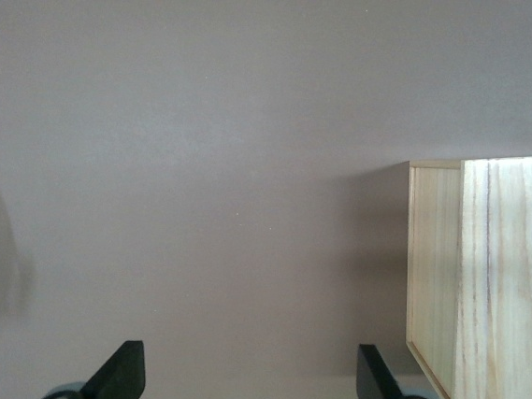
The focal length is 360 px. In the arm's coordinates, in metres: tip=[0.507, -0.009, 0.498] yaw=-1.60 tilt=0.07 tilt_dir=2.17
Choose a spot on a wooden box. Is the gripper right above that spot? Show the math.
Wooden box: pixel (488, 321)
Spot straight below the gripper: (285, 225)
Gap right in the picture ≈ 0.263 m
Gap up in the picture ≈ -0.100 m
Picture right, in the arm's axes = (cos(yaw), sin(yaw)) = (cos(-1.60), sin(-1.60)) = (-0.029, -1.000)
Picture up, in the arm's axes = (-sin(yaw), cos(yaw)) = (1.000, -0.029)
Move = gap right · picture right + gap up · picture up = 0.263 · (-0.029, -1.000) + (-0.100) · (1.000, -0.029) = (-0.108, -0.260) m
Goal = tip + move = (0.507, -0.009) + (-0.108, -0.260) = (0.399, -0.269) m
Length of the move = √((-0.108)² + (-0.260)²) = 0.282 m
Lined up (within 0.02 m)? 0.282 ≥ 0.02, so no
